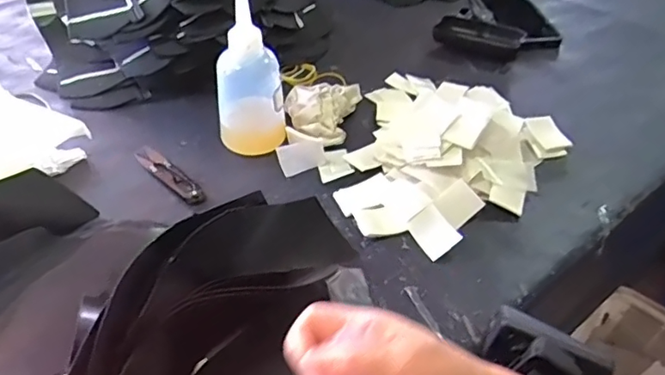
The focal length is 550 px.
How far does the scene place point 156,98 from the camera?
61.0cm

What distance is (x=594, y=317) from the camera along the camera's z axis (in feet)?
3.660

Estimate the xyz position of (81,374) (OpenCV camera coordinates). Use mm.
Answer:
(-133, 99, 292)

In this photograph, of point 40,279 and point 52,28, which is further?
point 52,28

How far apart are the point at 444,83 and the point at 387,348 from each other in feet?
1.359

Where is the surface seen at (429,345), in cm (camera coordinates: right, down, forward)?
(5.4, 8.8, 30.8)

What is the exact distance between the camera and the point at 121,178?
51.7 cm

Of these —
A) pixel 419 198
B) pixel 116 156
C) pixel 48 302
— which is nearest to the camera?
pixel 48 302

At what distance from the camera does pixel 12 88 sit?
0.617 meters

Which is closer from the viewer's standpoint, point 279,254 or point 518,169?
point 279,254

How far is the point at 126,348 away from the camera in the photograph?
0.312 metres

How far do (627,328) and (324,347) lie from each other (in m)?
0.998

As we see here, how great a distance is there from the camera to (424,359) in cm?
30.1

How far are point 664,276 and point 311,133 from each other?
1054 mm

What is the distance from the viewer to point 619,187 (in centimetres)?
50.8

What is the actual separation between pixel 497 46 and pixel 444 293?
397 mm

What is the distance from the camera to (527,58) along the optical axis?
686mm

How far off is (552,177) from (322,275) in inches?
10.33

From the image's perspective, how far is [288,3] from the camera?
0.671 meters

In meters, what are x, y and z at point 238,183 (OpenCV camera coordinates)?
(-0.087, -0.004, 0.511)

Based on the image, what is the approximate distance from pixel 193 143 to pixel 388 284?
0.252m

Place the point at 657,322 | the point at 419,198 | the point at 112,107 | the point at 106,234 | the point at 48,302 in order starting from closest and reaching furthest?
the point at 48,302, the point at 106,234, the point at 419,198, the point at 112,107, the point at 657,322

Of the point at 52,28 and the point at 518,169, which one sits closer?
the point at 518,169
